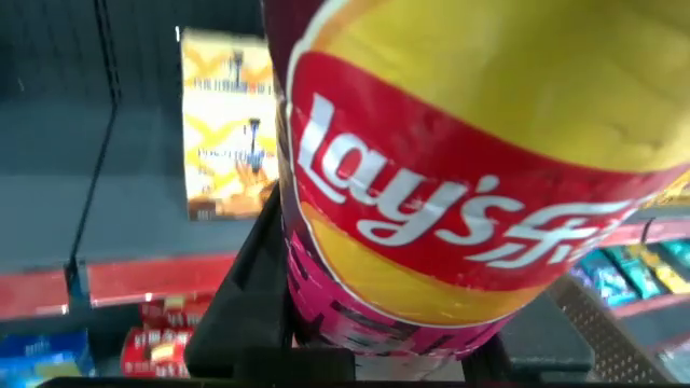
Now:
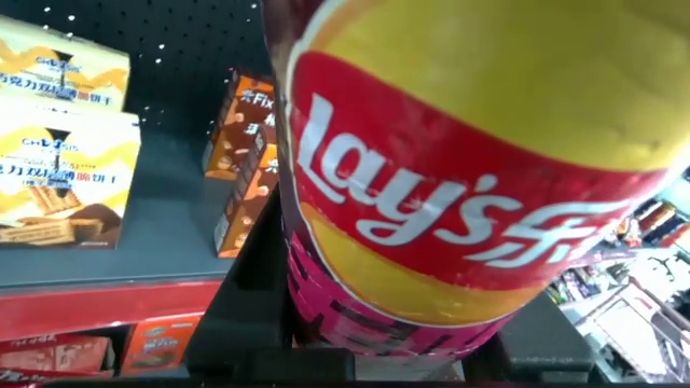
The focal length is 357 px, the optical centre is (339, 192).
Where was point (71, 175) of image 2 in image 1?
[262, 154]
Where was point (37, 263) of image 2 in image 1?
[240, 230]
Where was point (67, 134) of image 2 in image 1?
[260, 119]
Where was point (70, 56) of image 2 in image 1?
[243, 57]
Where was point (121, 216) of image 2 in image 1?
hidden
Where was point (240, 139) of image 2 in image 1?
hidden
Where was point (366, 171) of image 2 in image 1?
moved
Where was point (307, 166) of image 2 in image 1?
on the gripper
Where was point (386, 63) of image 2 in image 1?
moved
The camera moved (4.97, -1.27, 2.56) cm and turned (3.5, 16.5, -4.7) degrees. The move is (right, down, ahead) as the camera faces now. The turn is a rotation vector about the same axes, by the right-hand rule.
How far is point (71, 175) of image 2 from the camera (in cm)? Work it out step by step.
In image 1: (262, 154)
Lens distortion: small
With the camera's turn undone = (262, 154) rotated by (-3.5, -16.5, 4.7) degrees = (148, 162)
Shift in x = 148 - 71 = 77 px
Pixels from centre = 148 - 339 = -191 px
Depth = (focal length * move right - pixels from centre * move ahead) / shift = (357 * 4.97 - (-191) * 2.56) / 77 = (1774.29 - (-488.96)) / 77 = 2263.25 / 77 = 29.4 cm
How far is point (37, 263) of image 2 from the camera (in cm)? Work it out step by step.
In image 1: (240, 230)
Lens distortion: small
With the camera's turn undone = (240, 230) rotated by (-3.5, -16.5, 4.7) degrees = (110, 245)
Shift in x = 110 - 37 = 73 px
Pixels from centre = 110 - 339 = -229 px
Depth = (focal length * move right - pixels from centre * move ahead) / shift = (357 * 4.97 - (-229) * 2.56) / 73 = (1774.29 - (-586.24)) / 73 = 2360.53 / 73 = 32.3 cm
